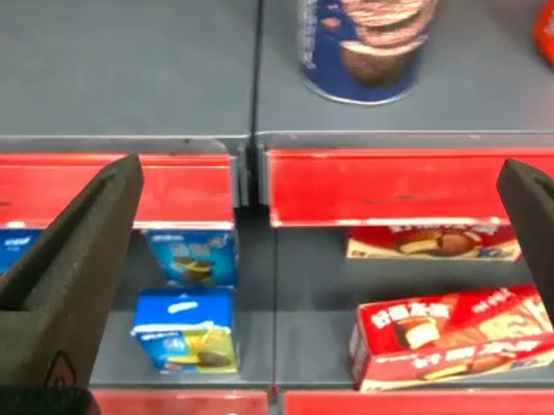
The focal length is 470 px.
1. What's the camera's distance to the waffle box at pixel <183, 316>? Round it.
Roughly 46 cm
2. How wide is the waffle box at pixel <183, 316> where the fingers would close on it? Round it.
Roughly 10 cm
